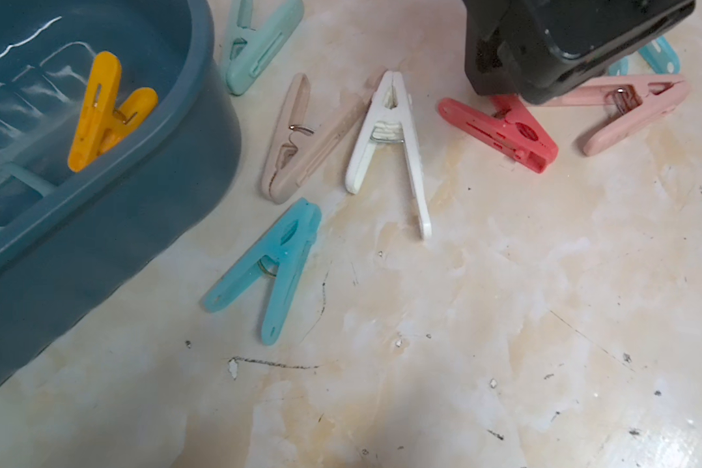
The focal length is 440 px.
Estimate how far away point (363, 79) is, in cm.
22.0
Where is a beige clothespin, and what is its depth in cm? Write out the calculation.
Position in the image: (301, 147)
Edge pixels: (278, 118), (340, 141)
Apparent size = sqrt((340 - 278)^2 + (141 - 118)^2) = 66 px
Physical size ≈ 3.2 cm
Depth = focal length * physical size / apparent size = 440 * 3.2 / 66 = 21.3 cm
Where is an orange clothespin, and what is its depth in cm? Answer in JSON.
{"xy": [106, 122], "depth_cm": 18.9}
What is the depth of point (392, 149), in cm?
20.6
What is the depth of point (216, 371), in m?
0.17
